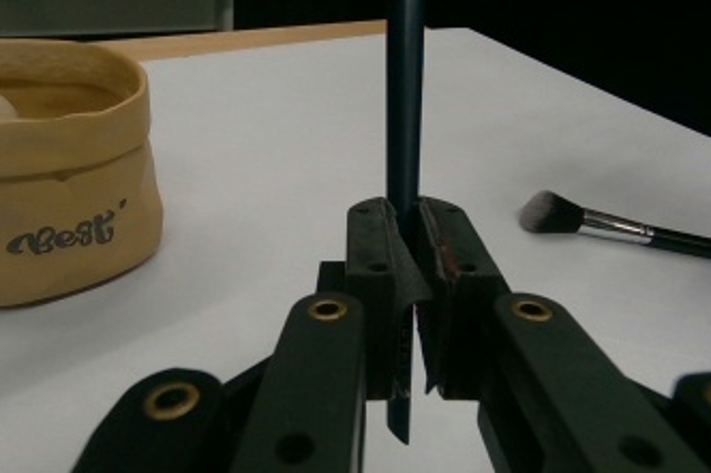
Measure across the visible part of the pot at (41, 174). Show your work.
Actual span ≈ 10.0 cm
Edge pixels: (32, 41), (32, 302)
Span in the image = 302 - 41 = 261 px
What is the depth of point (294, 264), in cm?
22.1
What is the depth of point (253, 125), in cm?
31.7
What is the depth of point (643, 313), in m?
0.240
